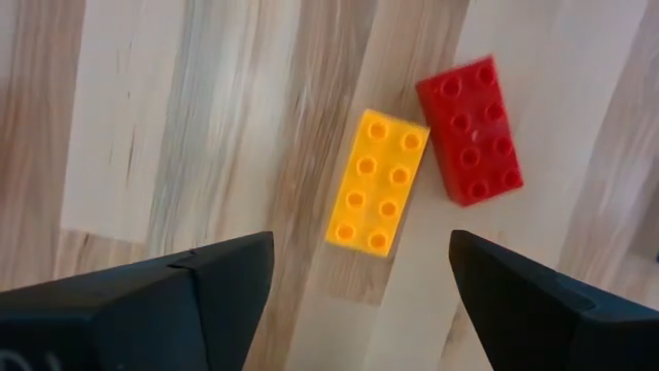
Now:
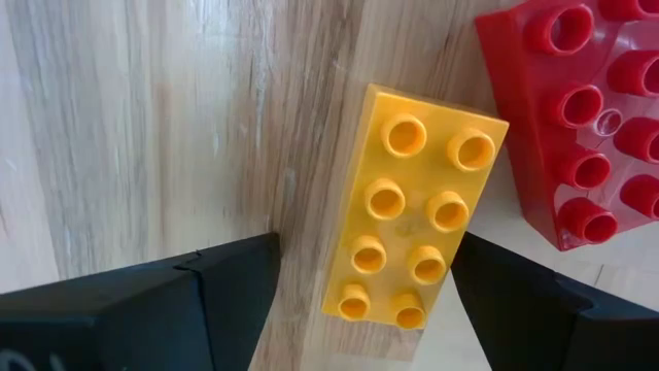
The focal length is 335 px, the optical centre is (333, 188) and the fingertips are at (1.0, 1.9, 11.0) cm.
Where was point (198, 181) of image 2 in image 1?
[258, 156]
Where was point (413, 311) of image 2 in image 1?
[380, 237]
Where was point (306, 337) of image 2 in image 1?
[308, 278]
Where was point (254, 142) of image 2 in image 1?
[294, 136]
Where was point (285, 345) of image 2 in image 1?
[293, 287]
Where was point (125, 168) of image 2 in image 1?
[215, 148]
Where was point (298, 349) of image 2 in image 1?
[301, 288]
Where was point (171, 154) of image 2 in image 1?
[245, 140]
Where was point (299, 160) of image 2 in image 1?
[318, 149]
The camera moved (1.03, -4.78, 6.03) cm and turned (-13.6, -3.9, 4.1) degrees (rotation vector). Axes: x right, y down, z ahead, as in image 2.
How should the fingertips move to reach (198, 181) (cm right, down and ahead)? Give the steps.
Match in image 1: (258, 156)
Lens distortion: small
Without the rotation = (258, 156) rotated by (13.6, 3.9, -4.1) degrees = (273, 78)
Parallax in y = 78 - 181 = -103 px
Pixels from centre = 78 - 188 = -110 px
Depth = (focal length · move down - pixels from centre · move ahead) / parallax = (335 · (-4.78) - (-110) · 6.03) / (-103) = (-1601.3 - (-663.3)) / (-103) = -938 / (-103) = 9.1 cm
Right of the camera = (x - centre x) · depth / focal length = (198 - 333) · 9.1 / 335 = -3.7 cm
Down from the camera = (y - centre y) · depth / focal length = (181 - 188) · 9.1 / 335 = -0.2 cm
Offset = (right, down, depth) - fingertips = (-3.7, -0.2, 9.1) - (1.0, 1.9, 11.0) = (-4.7, -2.1, -1.9) cm
Between the fingers? no
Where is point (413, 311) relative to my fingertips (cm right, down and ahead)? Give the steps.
Match in image 1: (380, 237)
Lens distortion: small
Without the rotation = (380, 237) rotated by (13.6, 3.9, -4.1) degrees = (404, 153)
Parallax in y = 153 - 311 = -158 px
Pixels from centre = 153 - 188 = -35 px
Depth = (focal length · move down - pixels from centre · move ahead) / parallax = (335 · (-4.78) - (-35) · 6.03) / (-158) = (-1601.3 - (-211.05)) / (-158) = -1390.25 / (-158) = 8.8 cm
Right of the camera = (x - centre x) · depth / focal length = (413 - 333) · 8.8 / 335 = 2.1 cm
Down from the camera = (y - centre y) · depth / focal length = (311 - 188) · 8.8 / 335 = 3.2 cm
Offset = (right, down, depth) - fingertips = (2.1, 3.2, 8.8) - (1.0, 1.9, 11.0) = (1.1, 1.3, -2.2) cm
Between the fingers? yes
